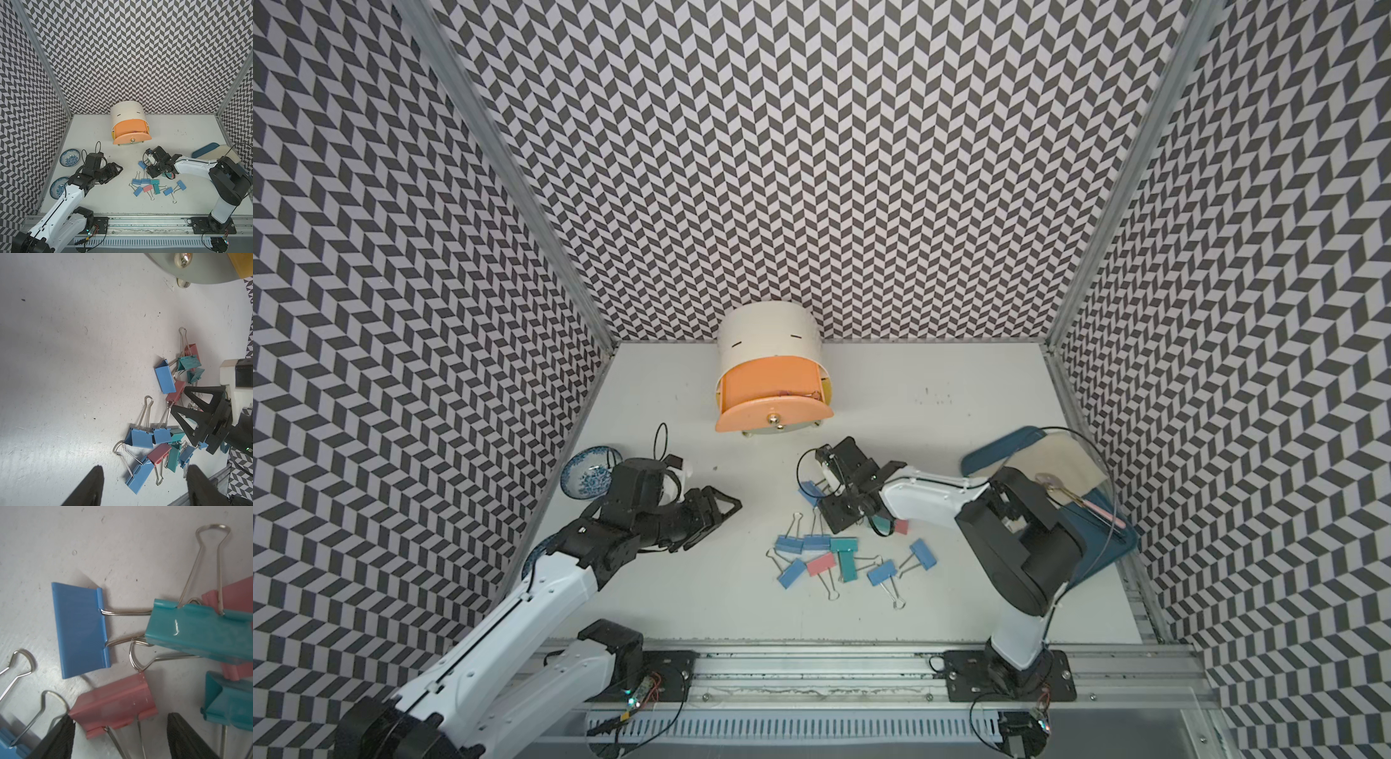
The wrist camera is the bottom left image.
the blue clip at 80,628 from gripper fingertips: 6 cm.
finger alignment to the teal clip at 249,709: 7 cm to the right, 2 cm up.
